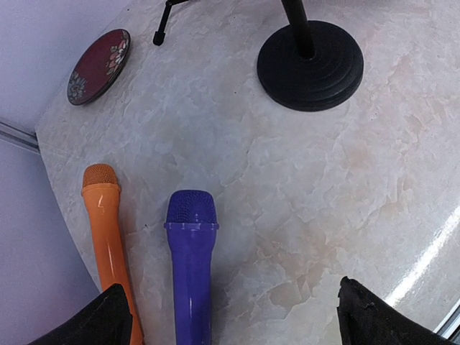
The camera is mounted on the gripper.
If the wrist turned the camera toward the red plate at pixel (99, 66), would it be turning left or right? left
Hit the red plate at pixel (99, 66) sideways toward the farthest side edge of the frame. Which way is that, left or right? right
